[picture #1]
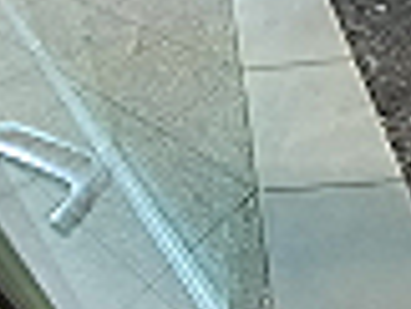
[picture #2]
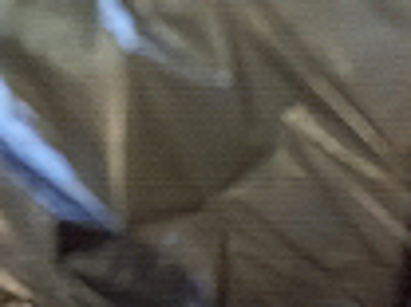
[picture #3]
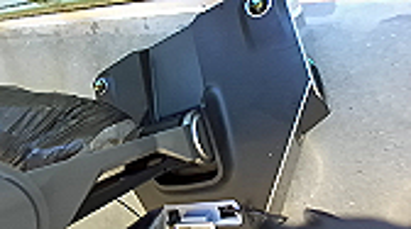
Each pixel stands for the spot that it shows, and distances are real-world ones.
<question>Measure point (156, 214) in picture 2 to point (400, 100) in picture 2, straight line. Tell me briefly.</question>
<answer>It's about 0.10m.</answer>
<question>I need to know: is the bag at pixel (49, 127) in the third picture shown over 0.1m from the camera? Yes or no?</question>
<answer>yes</answer>
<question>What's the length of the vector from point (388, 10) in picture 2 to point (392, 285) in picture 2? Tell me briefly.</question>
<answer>Somewhere around 0.10m.</answer>
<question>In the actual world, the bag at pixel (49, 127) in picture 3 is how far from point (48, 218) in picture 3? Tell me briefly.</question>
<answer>Close to 0.12m.</answer>
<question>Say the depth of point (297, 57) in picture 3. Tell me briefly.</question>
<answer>The camera is 0.44m from point (297, 57) in picture 3.</answer>
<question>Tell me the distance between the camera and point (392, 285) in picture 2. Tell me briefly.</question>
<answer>0.14m from the camera.</answer>
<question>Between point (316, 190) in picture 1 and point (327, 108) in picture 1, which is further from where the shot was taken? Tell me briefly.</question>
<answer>The more distant is point (327, 108) in picture 1.</answer>
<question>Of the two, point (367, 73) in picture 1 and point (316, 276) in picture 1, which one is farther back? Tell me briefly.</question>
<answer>Point (367, 73) in picture 1, by depth.</answer>
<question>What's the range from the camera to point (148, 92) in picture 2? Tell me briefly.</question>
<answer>The depth is 0.14m.</answer>
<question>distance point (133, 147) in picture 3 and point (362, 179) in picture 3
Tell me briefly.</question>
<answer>Just about 0.65m.</answer>
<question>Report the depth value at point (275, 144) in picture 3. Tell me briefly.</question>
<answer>I'd say 0.46m.</answer>
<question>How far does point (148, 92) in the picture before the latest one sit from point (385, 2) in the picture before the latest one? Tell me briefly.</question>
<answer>0.09m</answer>
